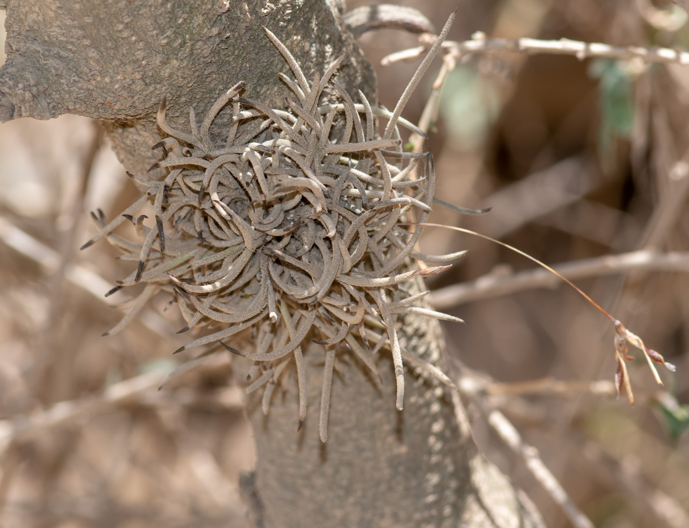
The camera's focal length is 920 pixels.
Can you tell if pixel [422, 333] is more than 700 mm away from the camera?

Nope

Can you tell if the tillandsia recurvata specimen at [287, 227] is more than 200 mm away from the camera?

Yep

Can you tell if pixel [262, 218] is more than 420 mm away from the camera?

Nope

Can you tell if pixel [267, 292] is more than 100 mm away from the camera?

Yep

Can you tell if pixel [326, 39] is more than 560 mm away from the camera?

Nope

